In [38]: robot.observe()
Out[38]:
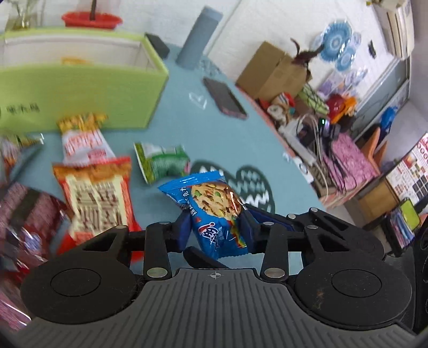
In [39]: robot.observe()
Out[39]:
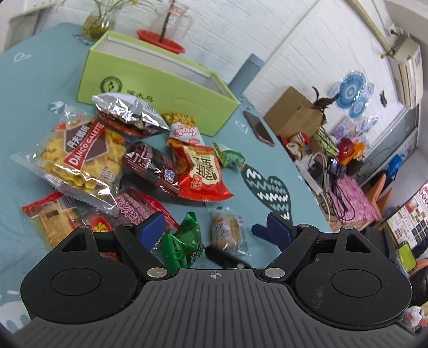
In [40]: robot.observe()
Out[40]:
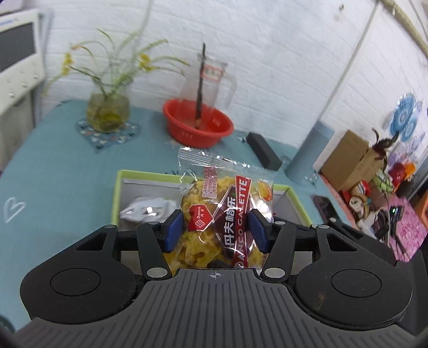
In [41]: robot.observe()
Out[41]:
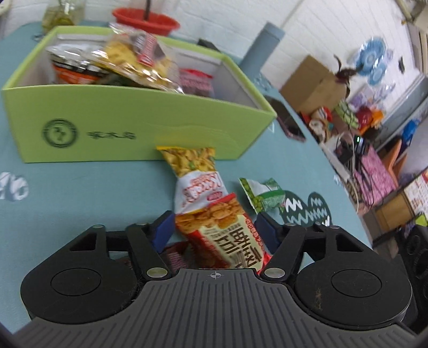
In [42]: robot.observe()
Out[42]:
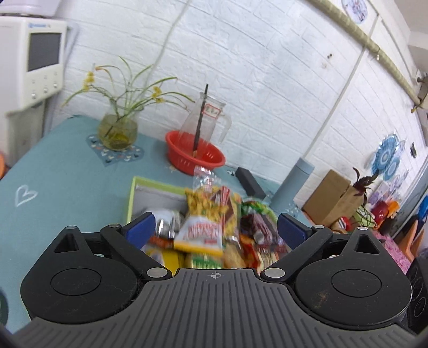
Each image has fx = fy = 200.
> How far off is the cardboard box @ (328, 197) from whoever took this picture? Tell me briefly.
Around 853 mm.
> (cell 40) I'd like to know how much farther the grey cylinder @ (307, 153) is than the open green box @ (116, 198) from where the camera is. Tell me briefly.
About 310 mm further away.
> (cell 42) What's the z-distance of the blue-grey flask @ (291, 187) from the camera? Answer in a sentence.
It's about 582 mm away.
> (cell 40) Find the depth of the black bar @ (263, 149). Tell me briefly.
Approximately 565 mm.
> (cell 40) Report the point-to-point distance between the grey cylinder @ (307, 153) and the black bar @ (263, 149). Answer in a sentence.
The distance is about 128 mm.
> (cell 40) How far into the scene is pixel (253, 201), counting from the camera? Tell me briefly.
146 mm, roughly.
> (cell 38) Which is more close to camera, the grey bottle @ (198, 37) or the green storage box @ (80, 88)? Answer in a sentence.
The green storage box sits closer.
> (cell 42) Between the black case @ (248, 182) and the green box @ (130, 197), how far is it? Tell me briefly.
About 449 mm apart.
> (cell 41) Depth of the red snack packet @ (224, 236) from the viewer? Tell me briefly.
168 mm or so.
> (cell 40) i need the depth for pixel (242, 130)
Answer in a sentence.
It's 672 mm away.
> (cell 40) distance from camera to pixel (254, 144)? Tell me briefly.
596 mm.
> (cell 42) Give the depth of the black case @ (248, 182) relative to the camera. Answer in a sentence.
I'd say 640 mm.
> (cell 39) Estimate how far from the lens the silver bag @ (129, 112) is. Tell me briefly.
Around 193 mm.
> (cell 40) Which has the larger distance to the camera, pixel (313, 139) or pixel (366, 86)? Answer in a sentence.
Pixel (366, 86) is the more distant one.
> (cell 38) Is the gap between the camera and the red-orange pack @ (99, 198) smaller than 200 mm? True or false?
true
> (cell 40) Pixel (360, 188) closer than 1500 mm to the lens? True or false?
true
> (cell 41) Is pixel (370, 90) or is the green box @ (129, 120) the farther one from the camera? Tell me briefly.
Pixel (370, 90).
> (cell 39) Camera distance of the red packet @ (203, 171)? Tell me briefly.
Roughly 261 mm.
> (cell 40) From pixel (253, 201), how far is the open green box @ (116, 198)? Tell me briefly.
Close to 145 mm.
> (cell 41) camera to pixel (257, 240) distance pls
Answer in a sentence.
The camera is 182 mm from pixel (257, 240).
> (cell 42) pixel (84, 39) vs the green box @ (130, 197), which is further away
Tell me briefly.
Looks like pixel (84, 39).
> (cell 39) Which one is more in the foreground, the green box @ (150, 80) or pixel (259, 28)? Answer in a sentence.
The green box @ (150, 80) sits closer.
